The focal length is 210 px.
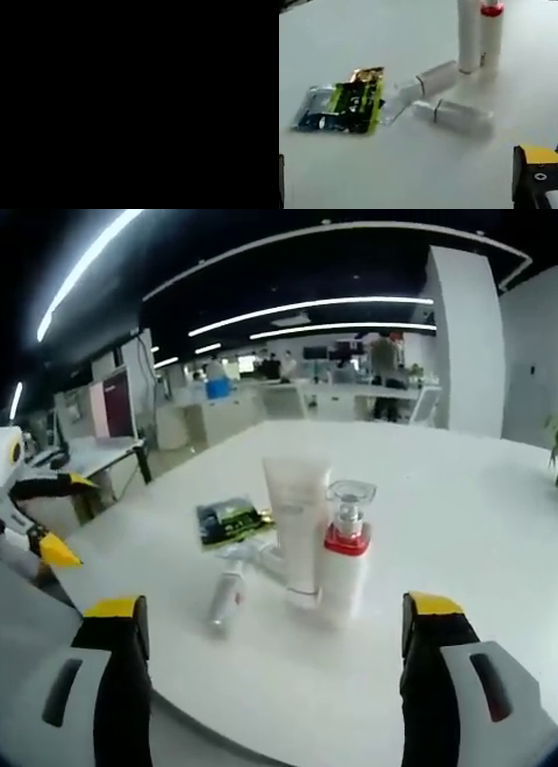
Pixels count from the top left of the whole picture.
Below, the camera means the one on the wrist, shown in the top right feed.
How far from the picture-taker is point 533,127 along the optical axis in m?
0.29

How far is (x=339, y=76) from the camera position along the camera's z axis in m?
0.43

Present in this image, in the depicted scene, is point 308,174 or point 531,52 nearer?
point 308,174

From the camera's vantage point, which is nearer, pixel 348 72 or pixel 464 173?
pixel 464 173

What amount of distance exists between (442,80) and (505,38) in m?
0.22

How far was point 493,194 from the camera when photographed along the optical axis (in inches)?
9.24

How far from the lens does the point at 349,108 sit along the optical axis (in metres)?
0.36

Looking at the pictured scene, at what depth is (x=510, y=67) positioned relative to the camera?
38.9 centimetres

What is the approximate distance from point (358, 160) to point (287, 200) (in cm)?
12.4

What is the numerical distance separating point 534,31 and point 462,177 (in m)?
0.42

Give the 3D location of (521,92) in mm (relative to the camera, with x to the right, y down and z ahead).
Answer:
(181, -12, 342)

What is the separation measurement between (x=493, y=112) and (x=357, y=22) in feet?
1.69

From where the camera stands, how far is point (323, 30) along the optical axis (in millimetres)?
610

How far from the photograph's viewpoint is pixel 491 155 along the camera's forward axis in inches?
10.73

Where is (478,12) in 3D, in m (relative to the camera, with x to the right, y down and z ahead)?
(0.092, -0.130, 0.282)

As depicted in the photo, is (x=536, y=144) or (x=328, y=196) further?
(x=536, y=144)

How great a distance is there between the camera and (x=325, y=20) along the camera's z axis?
2.222 ft

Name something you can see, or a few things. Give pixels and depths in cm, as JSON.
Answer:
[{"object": "green packet", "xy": [344, 104], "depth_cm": 36.3}]
